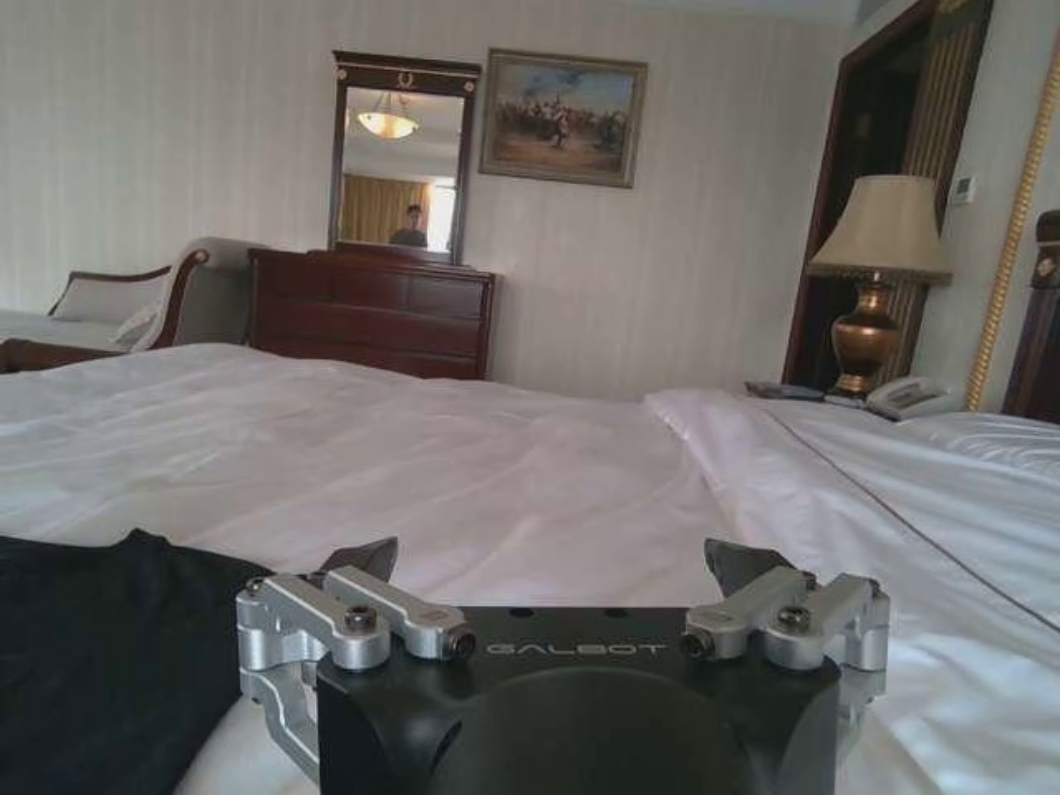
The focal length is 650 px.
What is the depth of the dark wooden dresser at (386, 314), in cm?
311.5
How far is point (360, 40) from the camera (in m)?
3.30
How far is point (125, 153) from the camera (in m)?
3.44
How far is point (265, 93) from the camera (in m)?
3.36
